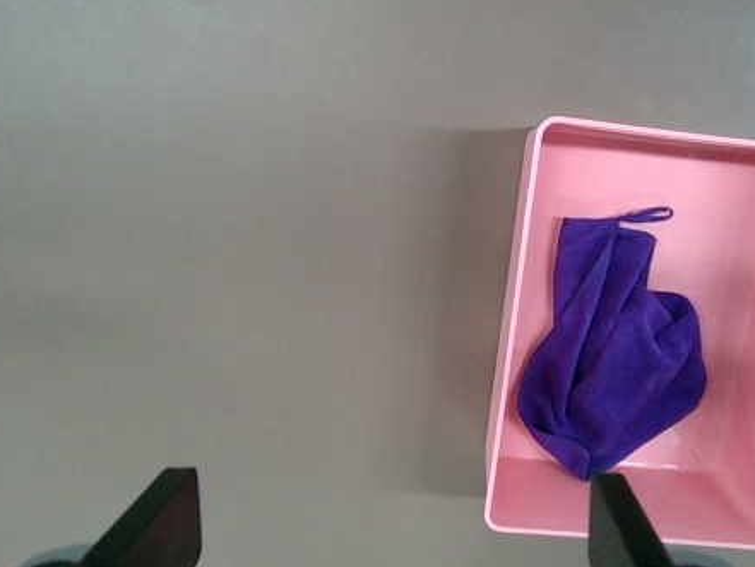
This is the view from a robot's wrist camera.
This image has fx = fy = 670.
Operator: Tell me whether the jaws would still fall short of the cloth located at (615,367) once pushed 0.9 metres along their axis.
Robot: no
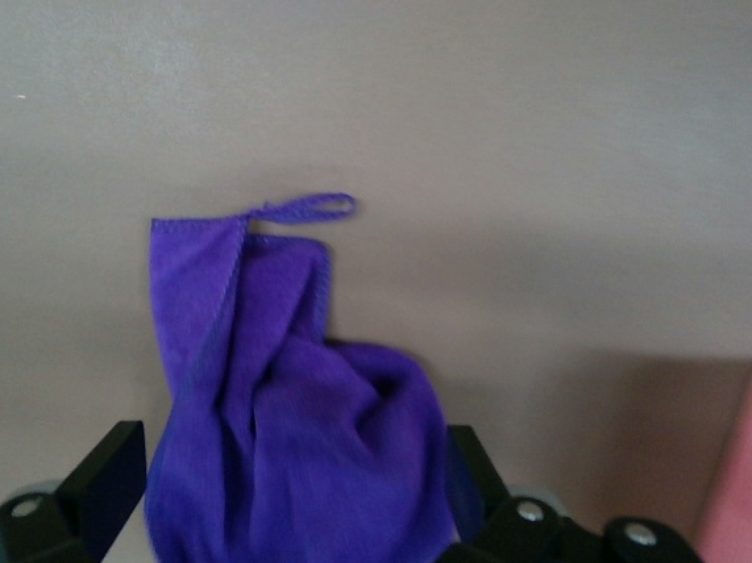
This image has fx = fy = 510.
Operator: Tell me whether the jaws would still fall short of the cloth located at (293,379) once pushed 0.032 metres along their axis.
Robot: yes
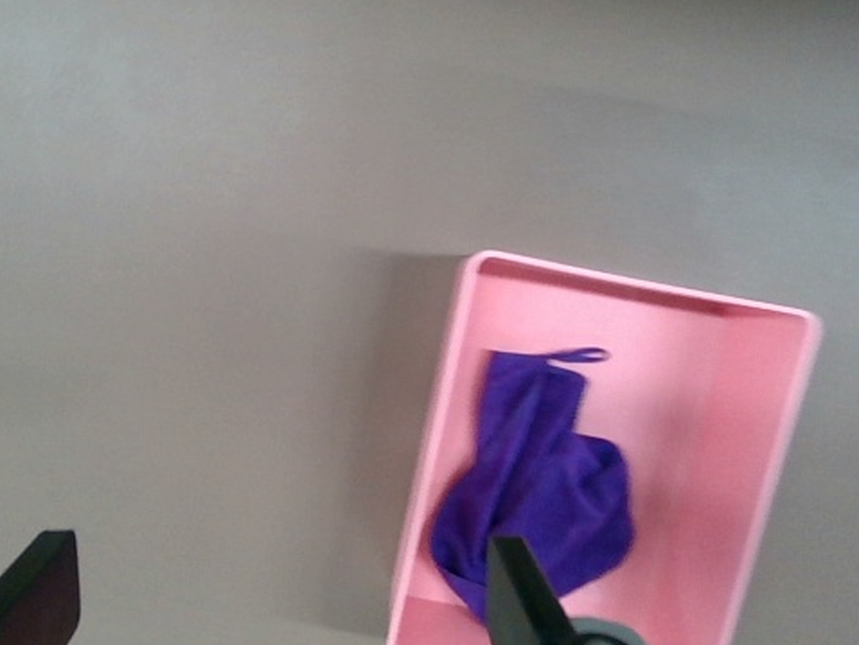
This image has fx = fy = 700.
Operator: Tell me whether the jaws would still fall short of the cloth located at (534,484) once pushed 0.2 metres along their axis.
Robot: yes
